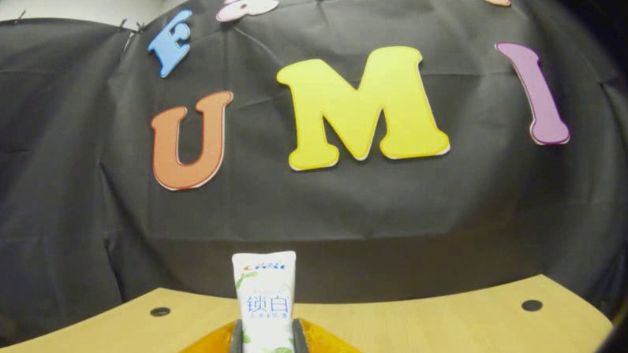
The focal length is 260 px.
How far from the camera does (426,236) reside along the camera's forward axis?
18.59 inches

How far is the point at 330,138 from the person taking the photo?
1.864 feet

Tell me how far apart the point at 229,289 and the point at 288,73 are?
25.54 inches

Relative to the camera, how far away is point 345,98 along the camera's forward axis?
0.562 m

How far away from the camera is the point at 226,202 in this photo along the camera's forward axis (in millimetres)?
608

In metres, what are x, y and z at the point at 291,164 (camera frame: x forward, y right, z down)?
(0.585, -0.051, -0.032)

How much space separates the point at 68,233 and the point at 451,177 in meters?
1.141

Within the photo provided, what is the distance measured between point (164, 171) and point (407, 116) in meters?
0.689

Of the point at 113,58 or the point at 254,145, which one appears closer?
the point at 254,145

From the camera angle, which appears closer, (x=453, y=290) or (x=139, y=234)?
(x=453, y=290)

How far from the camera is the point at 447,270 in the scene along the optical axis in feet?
1.501

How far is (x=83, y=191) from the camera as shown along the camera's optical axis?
62.4 cm

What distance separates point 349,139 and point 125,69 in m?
1.062

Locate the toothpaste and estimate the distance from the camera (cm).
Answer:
(265, 341), 9.2 cm

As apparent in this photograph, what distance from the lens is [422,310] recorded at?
0.423 metres

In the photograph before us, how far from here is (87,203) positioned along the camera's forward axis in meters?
0.627

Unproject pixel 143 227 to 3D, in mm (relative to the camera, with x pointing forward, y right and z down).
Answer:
(630, -518, 166)

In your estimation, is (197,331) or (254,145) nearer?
(197,331)
